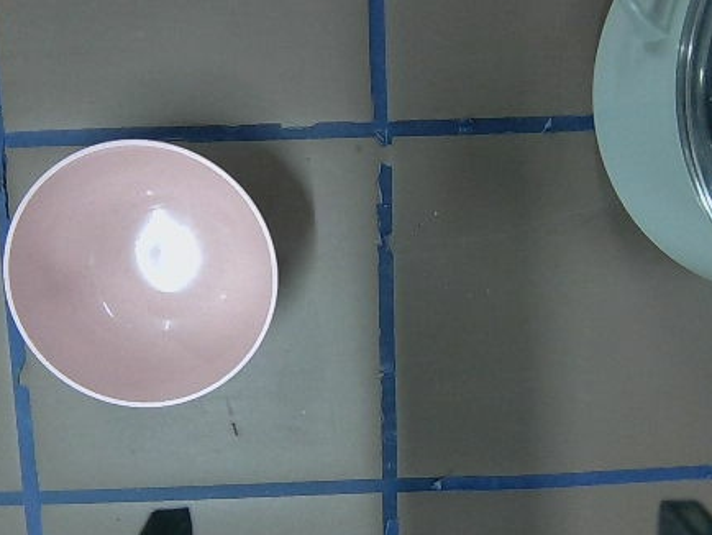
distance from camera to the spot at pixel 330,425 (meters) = 0.51
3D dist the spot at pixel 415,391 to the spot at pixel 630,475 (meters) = 0.16
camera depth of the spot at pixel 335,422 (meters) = 0.51
